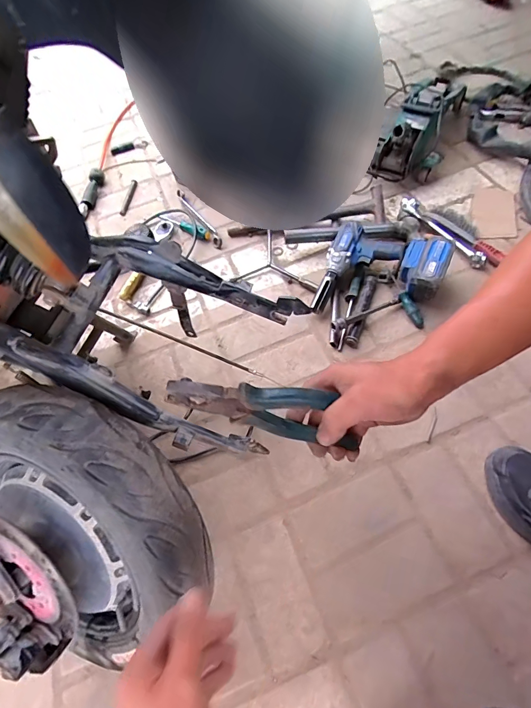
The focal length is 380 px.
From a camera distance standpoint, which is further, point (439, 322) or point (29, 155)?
point (439, 322)

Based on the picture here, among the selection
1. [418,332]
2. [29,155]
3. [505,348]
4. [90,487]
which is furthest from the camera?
[418,332]

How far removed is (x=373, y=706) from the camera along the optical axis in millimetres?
503

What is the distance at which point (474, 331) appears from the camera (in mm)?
310

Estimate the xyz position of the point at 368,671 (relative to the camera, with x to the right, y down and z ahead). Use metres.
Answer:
(0.142, 0.437, 0.521)

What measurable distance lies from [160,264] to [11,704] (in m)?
0.677

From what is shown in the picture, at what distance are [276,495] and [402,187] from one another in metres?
0.861

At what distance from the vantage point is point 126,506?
1.206ft

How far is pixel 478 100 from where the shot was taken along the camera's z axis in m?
1.214

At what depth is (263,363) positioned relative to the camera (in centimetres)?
78.4

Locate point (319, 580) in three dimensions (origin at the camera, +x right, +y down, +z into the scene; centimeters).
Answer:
(8.2, 34.6, 57.8)

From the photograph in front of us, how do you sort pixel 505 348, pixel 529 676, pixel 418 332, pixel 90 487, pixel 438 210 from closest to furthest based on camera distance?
pixel 505 348
pixel 90 487
pixel 529 676
pixel 418 332
pixel 438 210

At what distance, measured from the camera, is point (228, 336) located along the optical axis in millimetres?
830

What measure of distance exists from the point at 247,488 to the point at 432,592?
0.316 metres

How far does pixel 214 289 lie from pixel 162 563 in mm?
345

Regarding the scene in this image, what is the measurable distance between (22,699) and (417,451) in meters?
0.714

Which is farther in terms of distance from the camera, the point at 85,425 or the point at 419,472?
the point at 419,472

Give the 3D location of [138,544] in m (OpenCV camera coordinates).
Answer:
(-0.124, 0.187, 0.371)

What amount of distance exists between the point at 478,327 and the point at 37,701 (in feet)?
2.529

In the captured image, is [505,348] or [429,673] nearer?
[505,348]

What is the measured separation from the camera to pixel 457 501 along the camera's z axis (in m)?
0.615

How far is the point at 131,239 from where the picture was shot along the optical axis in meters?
0.494

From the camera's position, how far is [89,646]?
505 millimetres
